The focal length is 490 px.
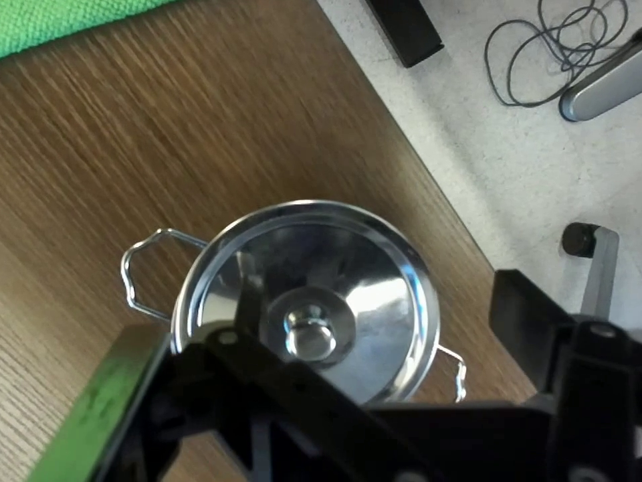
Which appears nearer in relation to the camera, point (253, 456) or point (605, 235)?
point (253, 456)

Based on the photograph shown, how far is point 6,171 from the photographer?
0.19 m

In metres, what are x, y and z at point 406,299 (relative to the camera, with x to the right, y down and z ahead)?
(0.034, 0.024, 0.199)

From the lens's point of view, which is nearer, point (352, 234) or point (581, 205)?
point (352, 234)

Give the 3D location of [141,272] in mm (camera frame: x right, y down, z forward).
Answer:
(-77, 13, 208)

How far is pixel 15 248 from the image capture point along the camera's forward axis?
0.657 feet

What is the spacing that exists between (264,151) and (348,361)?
9.3cm

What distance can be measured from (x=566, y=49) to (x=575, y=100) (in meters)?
0.10

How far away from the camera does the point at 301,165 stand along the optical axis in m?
0.21

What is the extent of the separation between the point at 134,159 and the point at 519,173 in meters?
0.97

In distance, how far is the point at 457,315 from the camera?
0.750 ft

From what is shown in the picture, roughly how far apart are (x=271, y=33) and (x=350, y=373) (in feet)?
0.46

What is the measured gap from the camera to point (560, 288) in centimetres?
110.9

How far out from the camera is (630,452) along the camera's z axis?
0.08 meters

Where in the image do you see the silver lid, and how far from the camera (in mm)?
(301,254), 192 mm

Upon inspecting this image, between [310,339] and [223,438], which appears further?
[310,339]

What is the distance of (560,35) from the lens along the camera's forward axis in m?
0.95

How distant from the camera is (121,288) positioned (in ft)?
0.69
